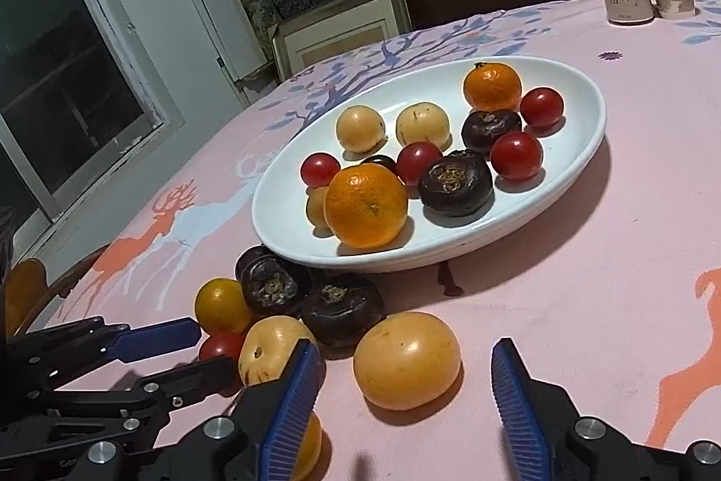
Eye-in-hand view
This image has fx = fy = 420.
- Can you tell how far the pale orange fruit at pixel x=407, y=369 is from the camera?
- 151 millimeters
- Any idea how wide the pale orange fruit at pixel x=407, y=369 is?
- 43 millimeters
